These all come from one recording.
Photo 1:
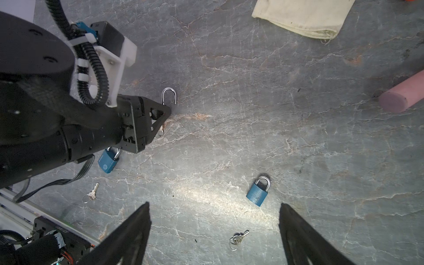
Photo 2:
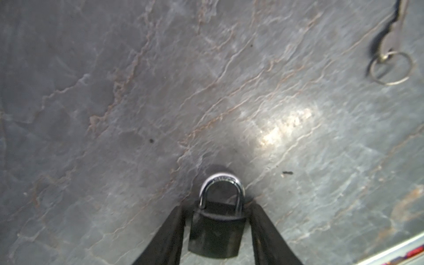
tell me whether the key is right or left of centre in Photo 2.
Right.
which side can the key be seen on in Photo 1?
Left.
